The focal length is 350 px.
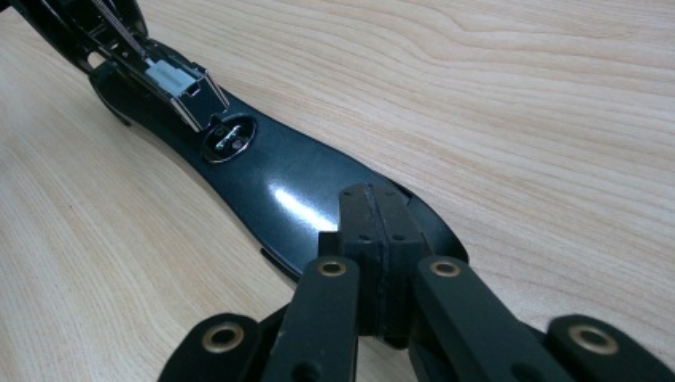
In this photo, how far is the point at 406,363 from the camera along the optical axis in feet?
0.322

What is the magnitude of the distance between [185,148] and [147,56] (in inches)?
1.74

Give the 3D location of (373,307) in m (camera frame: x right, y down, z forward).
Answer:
(0.008, 0.026, 0.076)

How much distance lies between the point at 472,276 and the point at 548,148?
9.2 centimetres

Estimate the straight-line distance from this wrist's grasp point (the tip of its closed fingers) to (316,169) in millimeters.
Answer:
33

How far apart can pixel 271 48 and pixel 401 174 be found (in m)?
0.125

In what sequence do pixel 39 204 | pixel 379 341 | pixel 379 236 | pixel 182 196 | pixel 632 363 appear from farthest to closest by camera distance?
1. pixel 39 204
2. pixel 182 196
3. pixel 379 341
4. pixel 379 236
5. pixel 632 363

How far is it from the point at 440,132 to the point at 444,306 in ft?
0.339

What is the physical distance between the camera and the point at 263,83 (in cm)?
19.4

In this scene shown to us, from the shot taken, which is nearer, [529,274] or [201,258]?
[529,274]

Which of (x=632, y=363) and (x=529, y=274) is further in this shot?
(x=529, y=274)

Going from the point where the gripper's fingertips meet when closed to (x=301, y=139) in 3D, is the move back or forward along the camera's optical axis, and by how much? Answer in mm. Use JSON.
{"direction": "forward", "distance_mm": 34}

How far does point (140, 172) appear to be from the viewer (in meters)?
0.178

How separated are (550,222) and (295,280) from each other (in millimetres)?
88

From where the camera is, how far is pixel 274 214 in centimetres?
13.2

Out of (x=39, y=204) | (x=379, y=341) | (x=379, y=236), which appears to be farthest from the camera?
(x=39, y=204)

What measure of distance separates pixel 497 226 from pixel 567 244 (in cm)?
2.1

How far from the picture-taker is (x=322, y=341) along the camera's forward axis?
0.051 metres

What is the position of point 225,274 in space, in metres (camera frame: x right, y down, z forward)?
(-0.044, 0.033, 0.135)

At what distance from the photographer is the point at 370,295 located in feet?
0.247

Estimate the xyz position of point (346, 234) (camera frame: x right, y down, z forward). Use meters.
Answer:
(0.002, 0.010, 0.077)

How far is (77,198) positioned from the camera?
0.589ft

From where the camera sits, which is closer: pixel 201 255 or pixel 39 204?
pixel 201 255

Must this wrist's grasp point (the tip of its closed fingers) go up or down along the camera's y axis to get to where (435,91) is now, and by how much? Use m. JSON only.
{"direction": "up", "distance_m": 0.053}

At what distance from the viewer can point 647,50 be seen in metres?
0.145

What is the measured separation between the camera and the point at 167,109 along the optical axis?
16.6 cm

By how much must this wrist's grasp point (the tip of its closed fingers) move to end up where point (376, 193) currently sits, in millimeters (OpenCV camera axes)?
(2, -6, -17)
